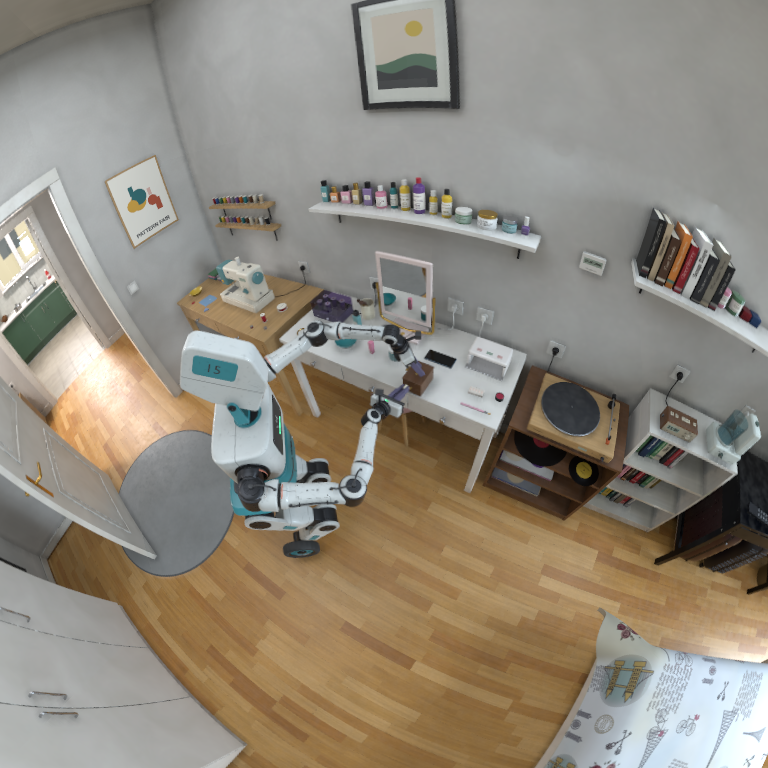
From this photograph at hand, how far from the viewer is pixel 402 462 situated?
2.06m

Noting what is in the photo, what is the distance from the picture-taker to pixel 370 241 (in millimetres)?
1608

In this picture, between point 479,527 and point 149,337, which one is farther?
point 149,337

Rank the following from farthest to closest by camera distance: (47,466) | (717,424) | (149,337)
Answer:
(149,337) > (47,466) > (717,424)

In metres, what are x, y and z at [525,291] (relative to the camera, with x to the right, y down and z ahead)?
(0.632, -0.413, 1.335)

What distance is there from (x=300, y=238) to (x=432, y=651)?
2481 mm

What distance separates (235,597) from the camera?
1.52 m

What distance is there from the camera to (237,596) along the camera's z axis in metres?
1.53

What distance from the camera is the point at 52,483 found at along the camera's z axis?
41.70 inches

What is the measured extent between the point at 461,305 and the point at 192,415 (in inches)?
89.59

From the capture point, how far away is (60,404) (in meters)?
2.71

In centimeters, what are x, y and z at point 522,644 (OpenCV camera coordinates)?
(73.7, 138.6, 125.0)

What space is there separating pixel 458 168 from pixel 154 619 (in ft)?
9.82

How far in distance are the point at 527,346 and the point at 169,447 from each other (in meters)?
2.65

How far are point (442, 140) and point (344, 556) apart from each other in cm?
209.9

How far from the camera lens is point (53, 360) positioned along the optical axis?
3377mm

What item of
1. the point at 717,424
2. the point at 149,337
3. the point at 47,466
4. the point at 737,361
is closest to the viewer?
the point at 737,361

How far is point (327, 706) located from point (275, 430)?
5.050 feet

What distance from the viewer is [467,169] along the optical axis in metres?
1.07

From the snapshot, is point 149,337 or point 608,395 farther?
point 149,337

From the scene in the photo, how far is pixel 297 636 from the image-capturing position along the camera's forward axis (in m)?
1.38

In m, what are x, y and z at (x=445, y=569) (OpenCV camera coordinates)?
(0.340, 1.025, 1.595)

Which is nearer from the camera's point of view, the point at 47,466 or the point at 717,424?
the point at 717,424
